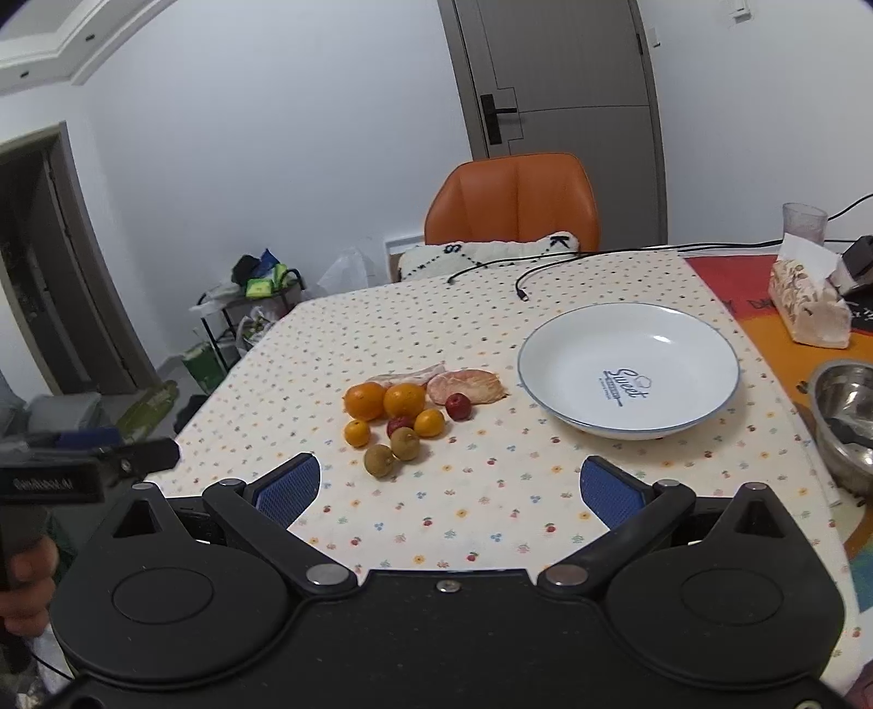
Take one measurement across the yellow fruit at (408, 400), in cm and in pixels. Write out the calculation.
Actual size ≈ 3.8 cm
Opposite edges: (383, 400), (424, 401)
Size in pixels = √((424 − 383)² + (401 − 400)²) = 41 px
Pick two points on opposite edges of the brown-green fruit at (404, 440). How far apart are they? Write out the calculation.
Actual size ≈ 2.9 cm
Opposite edges: (403, 427), (407, 461)
Size in pixels = √((407 − 403)² + (461 − 427)²) = 34 px
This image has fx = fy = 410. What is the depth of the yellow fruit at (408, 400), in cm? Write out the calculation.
Distance = focal length × actual size / size in pixels = 410 × 3.8 / 41 = 38.0 cm
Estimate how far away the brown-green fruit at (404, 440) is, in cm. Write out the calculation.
Distance = focal length × actual size / size in pixels = 410 × 2.9 / 34 = 35.0 cm
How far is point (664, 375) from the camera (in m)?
0.352
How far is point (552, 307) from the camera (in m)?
0.526
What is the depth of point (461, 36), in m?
1.346
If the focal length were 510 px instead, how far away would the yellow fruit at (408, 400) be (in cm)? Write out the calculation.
Distance = focal length × actual size / size in pixels = 510 × 3.8 / 41 = 47.3 cm
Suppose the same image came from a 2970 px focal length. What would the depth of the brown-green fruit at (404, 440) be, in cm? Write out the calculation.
Distance = focal length × actual size / size in pixels = 2970 × 2.9 / 34 = 253.3 cm
